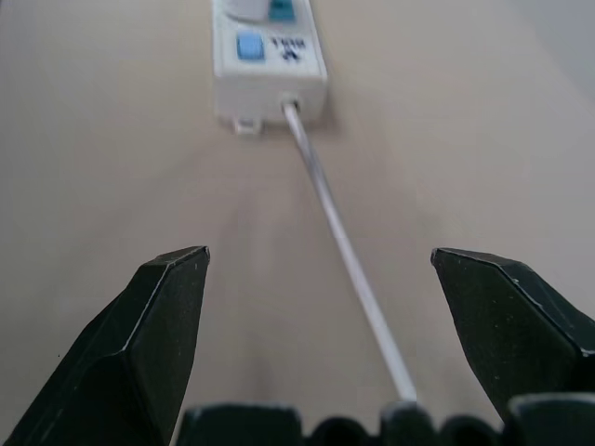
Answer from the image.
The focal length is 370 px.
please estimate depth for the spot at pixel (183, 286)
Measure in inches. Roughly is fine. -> About 3 in.
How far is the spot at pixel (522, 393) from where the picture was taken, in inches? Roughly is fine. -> About 3 in.
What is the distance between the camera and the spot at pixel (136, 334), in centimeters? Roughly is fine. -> About 6 cm.
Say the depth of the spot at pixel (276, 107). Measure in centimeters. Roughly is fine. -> About 21 cm.
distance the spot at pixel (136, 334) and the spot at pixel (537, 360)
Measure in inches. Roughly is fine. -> About 3 in.
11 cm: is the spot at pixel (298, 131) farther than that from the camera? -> Yep.
